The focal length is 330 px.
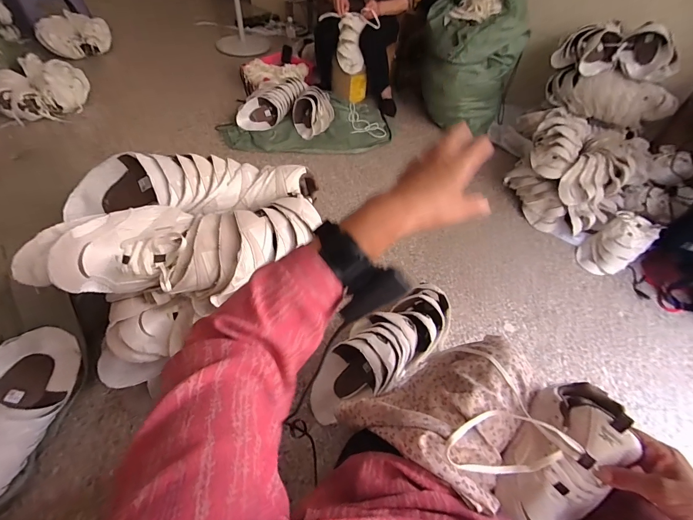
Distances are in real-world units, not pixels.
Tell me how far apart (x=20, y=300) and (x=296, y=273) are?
91.1 centimetres

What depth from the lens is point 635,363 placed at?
1083 mm

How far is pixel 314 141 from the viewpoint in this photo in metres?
1.74

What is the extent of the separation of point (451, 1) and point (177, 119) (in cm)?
152.3

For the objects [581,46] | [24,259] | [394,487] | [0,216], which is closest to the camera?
[394,487]

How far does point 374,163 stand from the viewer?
163.2cm

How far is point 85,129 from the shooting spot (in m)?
1.62

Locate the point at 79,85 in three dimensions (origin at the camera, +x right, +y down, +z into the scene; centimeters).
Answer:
(-131.9, -86.4, 165.2)

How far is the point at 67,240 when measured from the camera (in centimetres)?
49.8

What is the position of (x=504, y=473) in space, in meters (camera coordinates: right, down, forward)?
(0.209, 0.283, 0.444)

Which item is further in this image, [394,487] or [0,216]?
[0,216]

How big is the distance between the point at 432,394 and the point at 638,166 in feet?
4.87

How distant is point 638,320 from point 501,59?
1.32 metres

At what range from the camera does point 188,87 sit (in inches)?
74.30

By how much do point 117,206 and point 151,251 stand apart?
8.55 inches

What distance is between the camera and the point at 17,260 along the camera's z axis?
19.85 inches

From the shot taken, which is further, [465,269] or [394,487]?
[465,269]

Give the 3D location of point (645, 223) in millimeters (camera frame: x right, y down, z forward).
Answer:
(1182, -145, 1320)

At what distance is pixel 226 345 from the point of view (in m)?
0.27

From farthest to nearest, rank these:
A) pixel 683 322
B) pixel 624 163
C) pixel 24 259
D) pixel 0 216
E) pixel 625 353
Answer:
1. pixel 624 163
2. pixel 683 322
3. pixel 625 353
4. pixel 0 216
5. pixel 24 259

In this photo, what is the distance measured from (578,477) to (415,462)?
0.21 meters

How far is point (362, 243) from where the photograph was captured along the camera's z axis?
0.30m

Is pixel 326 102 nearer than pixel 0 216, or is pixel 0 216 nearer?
pixel 0 216
